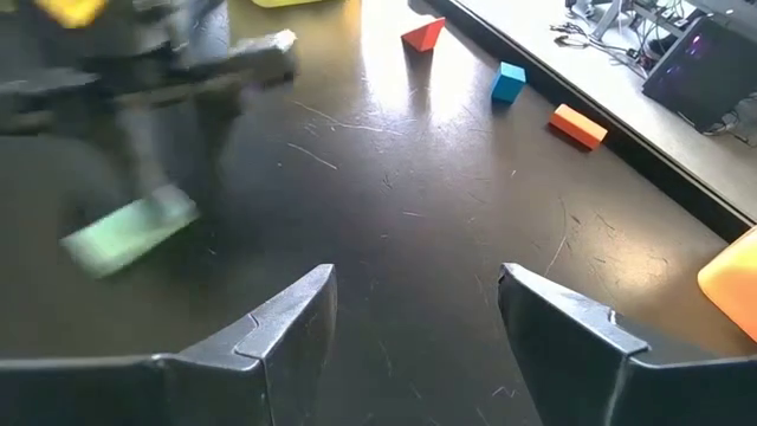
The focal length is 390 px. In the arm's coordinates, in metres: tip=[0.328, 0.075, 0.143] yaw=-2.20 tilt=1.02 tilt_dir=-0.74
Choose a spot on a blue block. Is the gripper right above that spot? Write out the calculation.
Blue block: pixel (511, 77)
Spot straight below the gripper: (356, 398)
Error right in the picture ≈ 0.163 m
Error up in the picture ≈ 0.344 m
Picture right, in the arm's axes = (cos(yaw), sin(yaw)) = (cos(-2.20), sin(-2.20)) = (-0.589, -0.808)
Picture up, in the arm's axes = (-sin(yaw), cos(yaw)) = (0.808, -0.589)
Move = error right * picture right + error up * picture up = 0.163 * (-0.589, -0.808) + 0.344 * (0.808, -0.589) = (0.182, -0.334) m
New position = tip + move = (0.328, 0.075) + (0.182, -0.334) = (0.510, -0.259) m
Distance to move = sqrt(0.182^2 + (-0.334)^2) = 0.380 m
Lined up (within 0.02 m)? 0.380 >= 0.02, so no
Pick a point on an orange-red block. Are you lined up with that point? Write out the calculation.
Orange-red block: pixel (569, 120)
Spot straight below the gripper: (356, 398)
Error right in the picture ≈ 0.233 m
Error up in the picture ≈ 0.303 m
Picture right, in the arm's axes = (cos(yaw), sin(yaw)) = (cos(-2.20), sin(-2.20)) = (-0.589, -0.808)
Picture up, in the arm's axes = (-sin(yaw), cos(yaw)) = (0.808, -0.589)
Move = error right * picture right + error up * picture up = 0.233 * (-0.589, -0.808) + 0.303 * (0.808, -0.589) = (0.108, -0.367) m
New position = tip + move = (0.328, 0.075) + (0.108, -0.367) = (0.436, -0.292) m
Distance to move = sqrt(0.108^2 + (-0.367)^2) = 0.383 m
Lined up (within 0.02 m)? 0.383 >= 0.02, so no
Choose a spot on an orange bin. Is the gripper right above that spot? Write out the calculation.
Orange bin: pixel (726, 277)
Spot straight below the gripper: (356, 398)
Error right in the picture ≈ 0.304 m
Error up in the picture ≈ 0.099 m
Picture right, in the arm's axes = (cos(yaw), sin(yaw)) = (cos(-2.20), sin(-2.20)) = (-0.589, -0.808)
Picture up, in the arm's axes = (-sin(yaw), cos(yaw)) = (0.808, -0.589)
Move = error right * picture right + error up * picture up = 0.304 * (-0.589, -0.808) + 0.099 * (0.808, -0.589) = (-0.099, -0.304) m
New position = tip + move = (0.328, 0.075) + (-0.099, -0.304) = (0.229, -0.229) m
Distance to move = sqrt((-0.099)^2 + (-0.304)^2) = 0.320 m
Lined up (within 0.02 m)? 0.320 >= 0.02, so no
